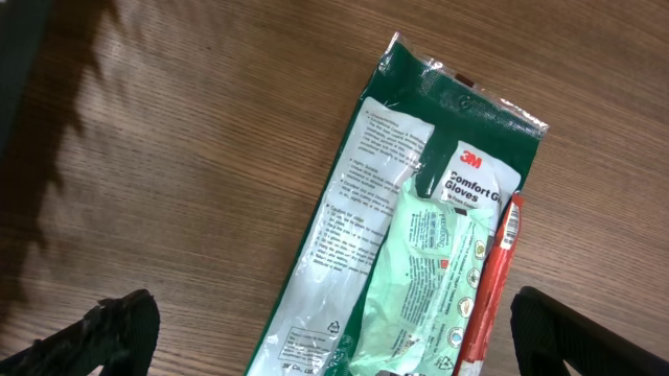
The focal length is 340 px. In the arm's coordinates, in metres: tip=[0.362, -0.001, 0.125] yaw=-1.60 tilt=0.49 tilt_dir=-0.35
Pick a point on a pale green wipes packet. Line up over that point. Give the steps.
Pale green wipes packet: pixel (419, 302)
Going straight down, the gripper lands at: (301, 243)
Error right in the picture ≈ 0.067 m
Error up in the picture ≈ -0.032 m
Picture right, in the arm's axes = (cos(yaw), sin(yaw)) = (cos(-1.60), sin(-1.60)) = (-0.029, -1.000)
Picture up, in the arm's axes = (-sin(yaw), cos(yaw)) = (1.000, -0.029)
Move = error right * picture right + error up * picture up = 0.067 * (-0.029, -1.000) + (-0.032) * (1.000, -0.029) = (-0.034, -0.066) m
New position = tip + move = (0.362, -0.001) + (-0.034, -0.066) = (0.328, -0.067) m
Distance to move = sqrt((-0.034)^2 + (-0.066)^2) = 0.074 m
Already lined up (within 0.02 m)? 0.074 >= 0.02, so no
